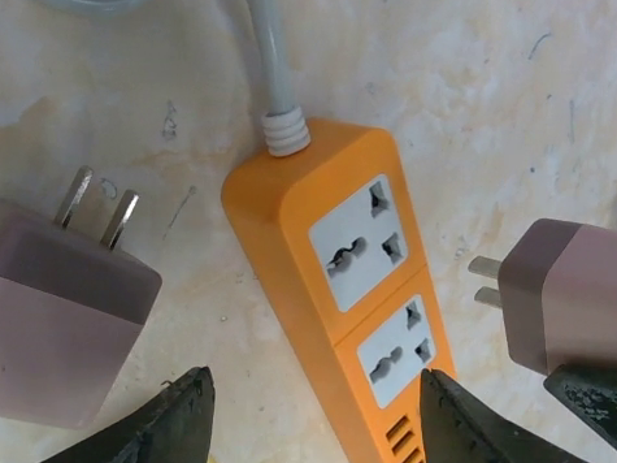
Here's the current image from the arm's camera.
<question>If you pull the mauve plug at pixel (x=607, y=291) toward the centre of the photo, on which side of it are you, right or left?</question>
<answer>left</answer>
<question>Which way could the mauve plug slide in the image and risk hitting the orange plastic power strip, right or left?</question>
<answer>left</answer>
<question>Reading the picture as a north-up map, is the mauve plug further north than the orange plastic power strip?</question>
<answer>no</answer>
